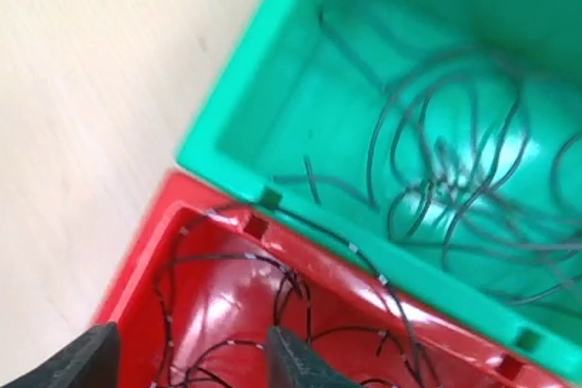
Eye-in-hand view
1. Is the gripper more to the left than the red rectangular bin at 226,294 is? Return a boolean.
true
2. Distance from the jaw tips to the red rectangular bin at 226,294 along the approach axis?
73 millimeters
